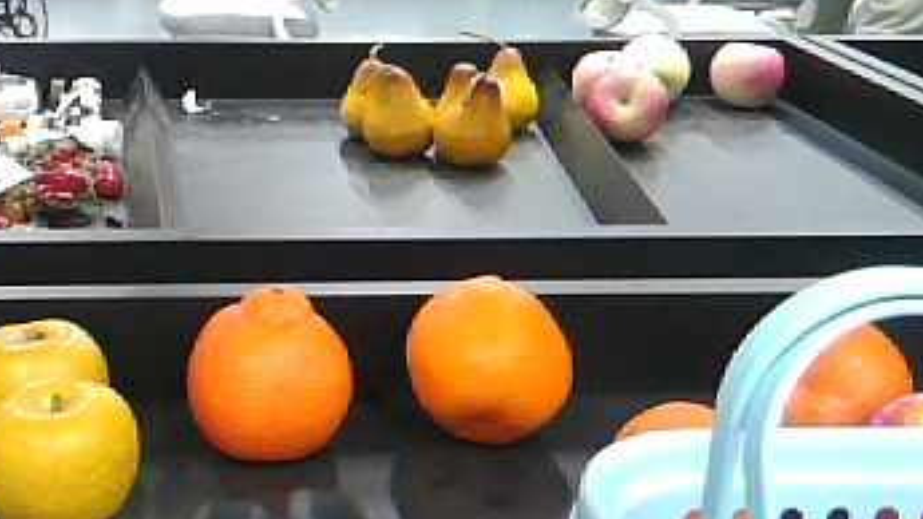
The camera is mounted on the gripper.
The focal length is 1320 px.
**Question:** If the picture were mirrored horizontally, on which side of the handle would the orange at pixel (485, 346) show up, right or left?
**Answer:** right

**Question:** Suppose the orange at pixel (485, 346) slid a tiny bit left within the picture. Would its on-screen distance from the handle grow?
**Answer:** yes

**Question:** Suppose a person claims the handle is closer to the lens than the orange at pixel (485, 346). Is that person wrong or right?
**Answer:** right

